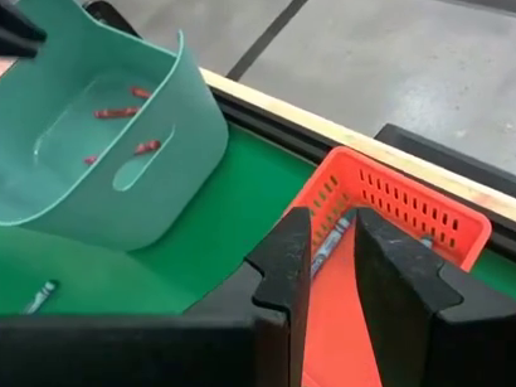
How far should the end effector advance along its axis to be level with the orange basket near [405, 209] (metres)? 0.15m.
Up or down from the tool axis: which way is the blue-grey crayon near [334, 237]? Down.
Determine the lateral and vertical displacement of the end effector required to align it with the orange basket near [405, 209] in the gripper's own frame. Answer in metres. 0.06m right, 0.07m down.
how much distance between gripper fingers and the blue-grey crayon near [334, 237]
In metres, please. 0.20m.
